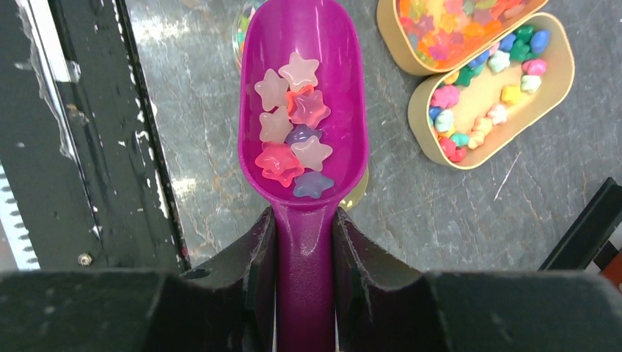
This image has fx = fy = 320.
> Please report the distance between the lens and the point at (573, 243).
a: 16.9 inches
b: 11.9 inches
a
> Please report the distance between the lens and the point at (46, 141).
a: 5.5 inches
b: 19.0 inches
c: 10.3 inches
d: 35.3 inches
c
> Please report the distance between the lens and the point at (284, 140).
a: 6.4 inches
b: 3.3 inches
a
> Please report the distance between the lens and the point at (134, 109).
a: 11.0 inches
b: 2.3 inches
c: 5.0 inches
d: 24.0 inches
a
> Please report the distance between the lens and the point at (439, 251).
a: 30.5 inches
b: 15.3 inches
b
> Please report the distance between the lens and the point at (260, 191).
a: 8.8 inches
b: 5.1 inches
b
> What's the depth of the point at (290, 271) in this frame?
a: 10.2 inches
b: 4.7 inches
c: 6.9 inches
b
